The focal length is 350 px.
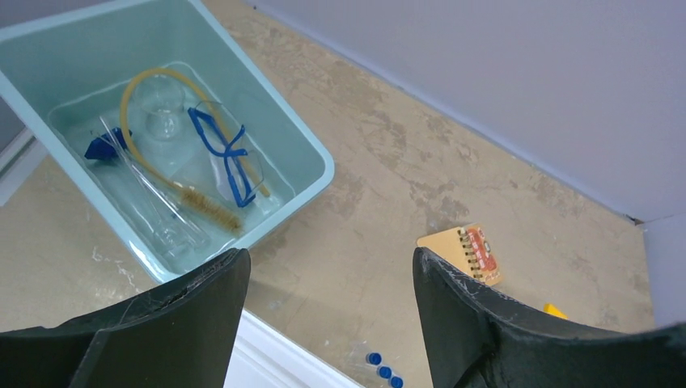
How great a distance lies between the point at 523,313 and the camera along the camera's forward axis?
79 mm

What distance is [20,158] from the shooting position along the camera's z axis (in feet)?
1.362

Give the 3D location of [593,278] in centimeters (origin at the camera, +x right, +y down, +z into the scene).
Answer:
(50.4, 16.7, 70.7)

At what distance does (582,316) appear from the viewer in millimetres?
659

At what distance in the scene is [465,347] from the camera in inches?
3.31

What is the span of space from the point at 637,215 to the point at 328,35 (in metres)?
0.835

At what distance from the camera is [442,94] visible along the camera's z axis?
684 mm

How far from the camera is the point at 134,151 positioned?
1.367 ft

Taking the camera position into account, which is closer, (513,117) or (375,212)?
(375,212)

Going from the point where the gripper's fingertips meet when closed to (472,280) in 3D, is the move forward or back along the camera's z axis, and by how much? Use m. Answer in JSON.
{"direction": "back", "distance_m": 0.043}

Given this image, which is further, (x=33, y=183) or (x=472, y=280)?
(x=33, y=183)

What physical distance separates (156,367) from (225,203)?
39.5 centimetres

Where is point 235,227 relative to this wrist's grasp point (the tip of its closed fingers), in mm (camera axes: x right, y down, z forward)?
(-140, 15, 307)

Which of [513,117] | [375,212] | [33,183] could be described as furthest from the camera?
[513,117]

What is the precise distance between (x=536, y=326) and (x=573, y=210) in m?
0.827

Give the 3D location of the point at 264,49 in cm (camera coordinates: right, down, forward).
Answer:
(-14.2, -25.2, 59.1)

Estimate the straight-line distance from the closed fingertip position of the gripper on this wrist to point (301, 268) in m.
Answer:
0.349

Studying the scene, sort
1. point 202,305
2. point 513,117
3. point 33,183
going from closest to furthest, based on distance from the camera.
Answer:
1. point 202,305
2. point 33,183
3. point 513,117

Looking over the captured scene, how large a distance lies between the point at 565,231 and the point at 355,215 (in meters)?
0.480

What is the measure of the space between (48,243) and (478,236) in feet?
1.981

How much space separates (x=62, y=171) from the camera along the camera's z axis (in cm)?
41.4

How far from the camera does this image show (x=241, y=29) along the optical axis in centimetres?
58.7

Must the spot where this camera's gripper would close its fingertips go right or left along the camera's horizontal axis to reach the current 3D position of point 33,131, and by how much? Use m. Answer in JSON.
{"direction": "left", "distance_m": 0.259}

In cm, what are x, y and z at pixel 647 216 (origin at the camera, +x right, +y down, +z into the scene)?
(72.0, 4.5, 82.6)

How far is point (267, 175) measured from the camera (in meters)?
0.487

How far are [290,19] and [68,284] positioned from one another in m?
0.528

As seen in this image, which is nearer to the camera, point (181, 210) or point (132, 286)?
point (132, 286)
